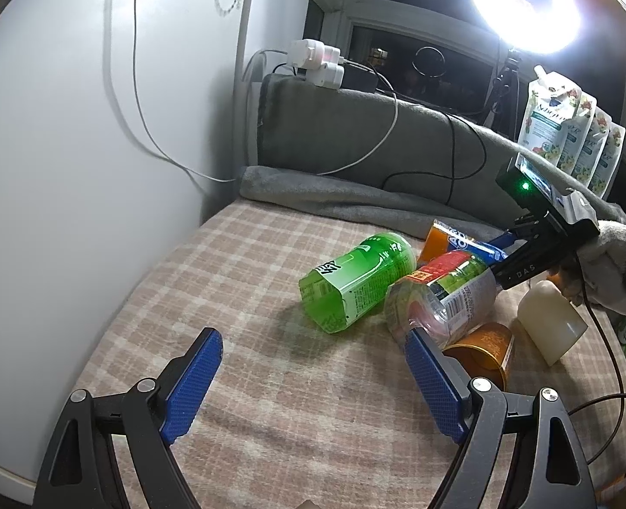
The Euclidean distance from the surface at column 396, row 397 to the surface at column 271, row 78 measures 46.3 centimeters.
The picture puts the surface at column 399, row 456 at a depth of 14.7 centimeters.
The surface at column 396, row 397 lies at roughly 18.9 centimeters from the camera.
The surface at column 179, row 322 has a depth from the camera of 21.8 centimeters.
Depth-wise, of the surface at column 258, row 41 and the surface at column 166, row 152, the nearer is the surface at column 166, row 152.
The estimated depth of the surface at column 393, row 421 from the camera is 17.1 centimeters.
